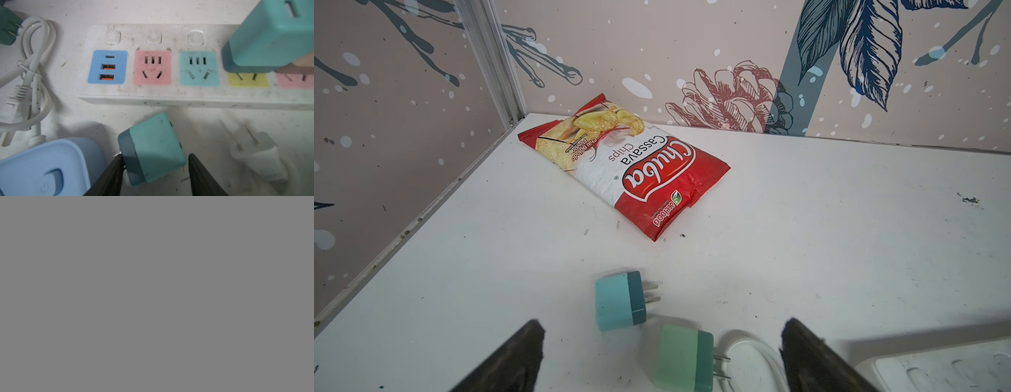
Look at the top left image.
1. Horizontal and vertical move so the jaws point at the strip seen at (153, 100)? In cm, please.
The move is 0.2 cm left and 4.1 cm up.
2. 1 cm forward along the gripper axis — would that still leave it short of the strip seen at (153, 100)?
yes
